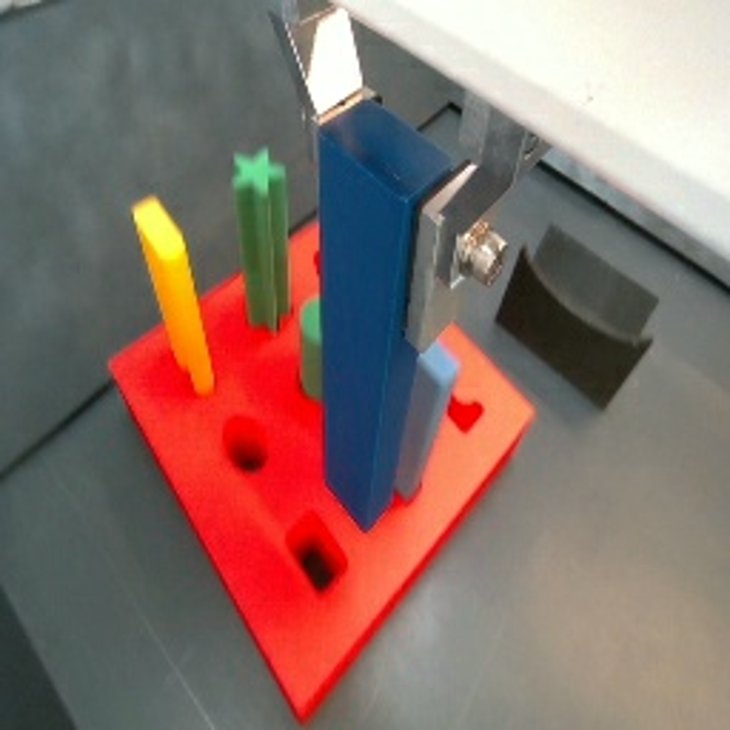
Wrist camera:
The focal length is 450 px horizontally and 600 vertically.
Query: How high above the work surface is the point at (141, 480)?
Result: 0.000 metres
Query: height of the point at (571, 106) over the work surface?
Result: 0.292 metres
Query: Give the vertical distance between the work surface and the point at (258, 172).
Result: 0.151 metres
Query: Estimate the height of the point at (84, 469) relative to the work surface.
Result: 0.000 metres
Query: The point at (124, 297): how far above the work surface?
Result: 0.036 metres
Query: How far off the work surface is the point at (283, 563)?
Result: 0.050 metres
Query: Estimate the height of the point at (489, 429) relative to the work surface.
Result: 0.050 metres
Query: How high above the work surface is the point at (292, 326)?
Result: 0.049 metres
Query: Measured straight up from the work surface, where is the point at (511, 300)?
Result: 0.028 metres
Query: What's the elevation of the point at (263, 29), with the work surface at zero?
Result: 0.115 metres
